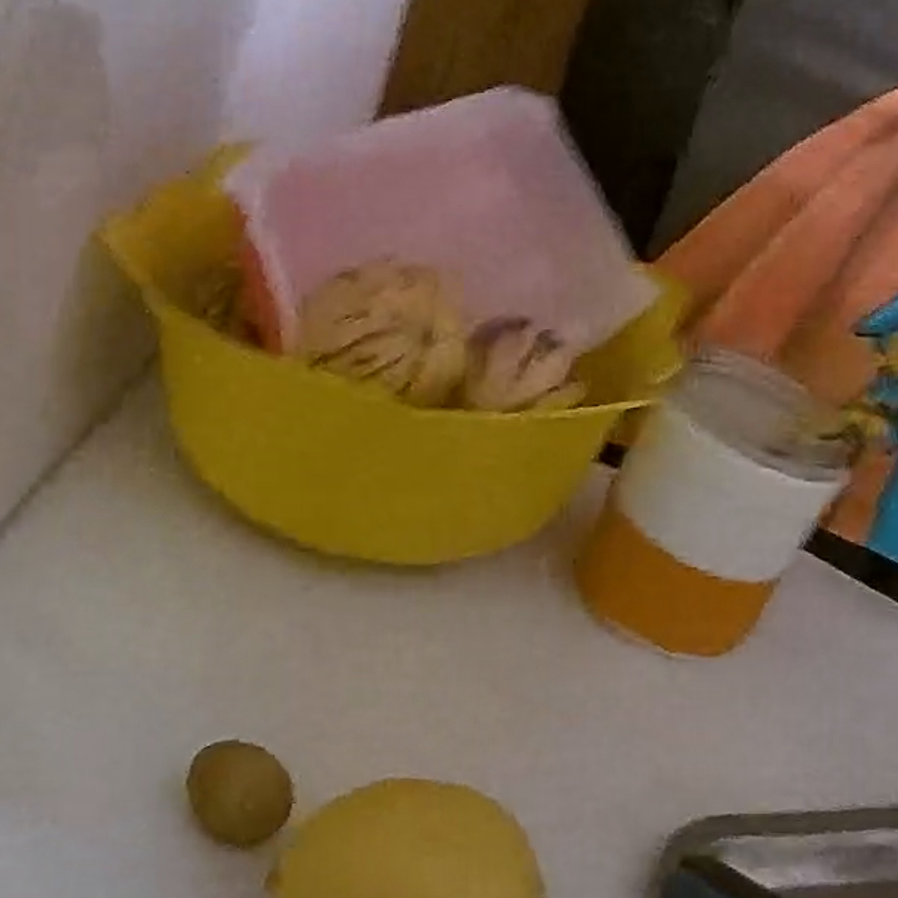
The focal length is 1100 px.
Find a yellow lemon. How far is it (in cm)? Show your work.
Position in the image: (405, 891)
Edge pixels: (268, 894), (545, 894)
Size in the image = 545 - 268 = 277 px
Physical size ~ 6.5 cm
Depth = focal length * physical size / size in the image = 1100 * 6.5 / 277 = 25.8 cm
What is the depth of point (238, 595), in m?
0.375
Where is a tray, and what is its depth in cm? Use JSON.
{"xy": [875, 851], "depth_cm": 33.1}
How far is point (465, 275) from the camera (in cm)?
36.8
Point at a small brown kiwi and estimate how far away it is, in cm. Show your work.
Position in the image: (240, 792)
Edge pixels: (225, 846), (251, 743)
Size in the image = sqrt((251 - 225)**2 + (846 - 743)**2) = 106 px
Physical size ~ 2.8 cm
Depth = focal length * physical size / size in the image = 1100 * 2.8 / 106 = 29.1 cm
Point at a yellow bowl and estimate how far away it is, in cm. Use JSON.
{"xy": [387, 445], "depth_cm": 33.2}
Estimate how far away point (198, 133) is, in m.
0.432
